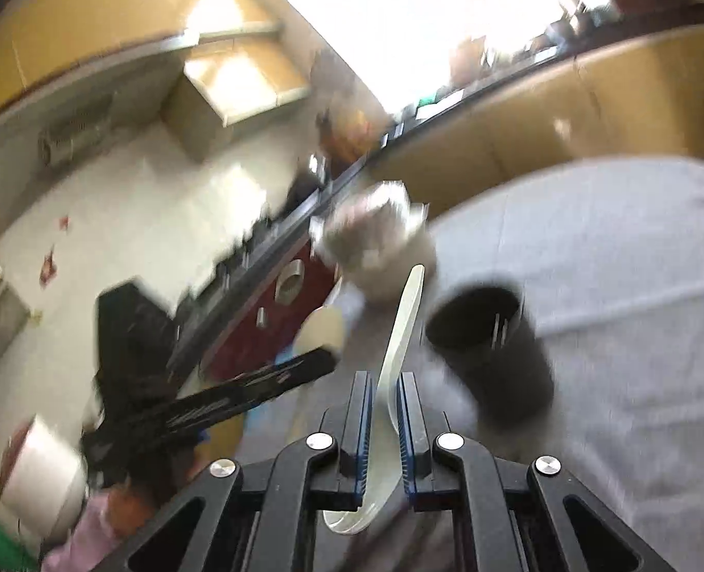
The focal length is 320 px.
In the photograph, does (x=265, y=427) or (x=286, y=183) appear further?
(x=286, y=183)

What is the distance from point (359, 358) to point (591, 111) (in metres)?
1.024

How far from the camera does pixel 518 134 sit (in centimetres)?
85.2

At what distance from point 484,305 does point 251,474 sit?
0.694 feet

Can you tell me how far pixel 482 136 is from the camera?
0.915m

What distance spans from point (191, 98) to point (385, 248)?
1.156 meters

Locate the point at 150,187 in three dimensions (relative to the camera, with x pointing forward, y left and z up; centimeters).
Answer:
(106.1, 83.1, 40.3)

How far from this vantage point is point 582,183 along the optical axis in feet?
1.285

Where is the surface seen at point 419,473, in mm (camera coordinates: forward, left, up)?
(68, -16, -47)

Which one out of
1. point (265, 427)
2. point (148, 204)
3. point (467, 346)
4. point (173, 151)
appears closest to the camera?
point (467, 346)

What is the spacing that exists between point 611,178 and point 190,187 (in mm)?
1418

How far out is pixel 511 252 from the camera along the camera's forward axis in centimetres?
39.9

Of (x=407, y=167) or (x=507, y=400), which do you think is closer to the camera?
(x=507, y=400)

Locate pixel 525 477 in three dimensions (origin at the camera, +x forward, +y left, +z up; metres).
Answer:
(0.060, -0.043, -0.048)

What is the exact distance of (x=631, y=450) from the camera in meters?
0.128

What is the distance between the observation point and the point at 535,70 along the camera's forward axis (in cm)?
69.3

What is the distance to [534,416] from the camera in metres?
0.209

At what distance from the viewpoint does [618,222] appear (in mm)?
282

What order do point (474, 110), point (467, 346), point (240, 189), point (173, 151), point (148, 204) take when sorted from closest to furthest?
point (467, 346) → point (474, 110) → point (148, 204) → point (173, 151) → point (240, 189)

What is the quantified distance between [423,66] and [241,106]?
0.936m

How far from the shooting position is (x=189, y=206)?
3.877 ft

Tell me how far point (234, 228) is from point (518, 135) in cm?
118.3

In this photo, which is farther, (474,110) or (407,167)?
(407,167)
